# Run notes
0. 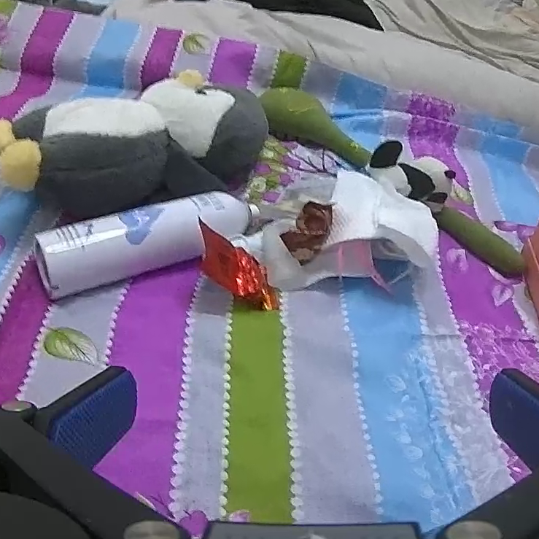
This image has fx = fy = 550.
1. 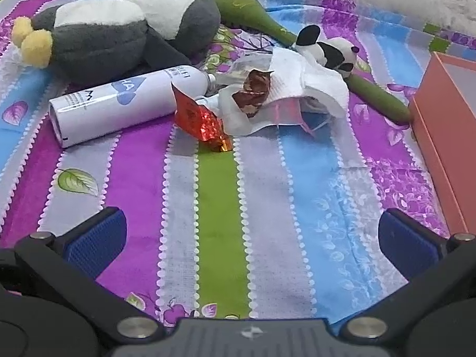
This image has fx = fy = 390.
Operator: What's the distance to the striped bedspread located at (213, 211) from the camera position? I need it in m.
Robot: It's roughly 0.391 metres from the lens.
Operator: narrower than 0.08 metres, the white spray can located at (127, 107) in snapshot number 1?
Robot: Yes.
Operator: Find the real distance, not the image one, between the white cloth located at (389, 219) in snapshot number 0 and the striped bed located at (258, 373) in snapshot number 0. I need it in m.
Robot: They're about 0.191 metres apart.
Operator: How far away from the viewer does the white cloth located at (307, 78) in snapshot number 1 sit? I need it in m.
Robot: Roughly 0.497 metres from the viewpoint.
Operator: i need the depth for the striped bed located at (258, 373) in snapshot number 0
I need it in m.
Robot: Around 0.424 metres.
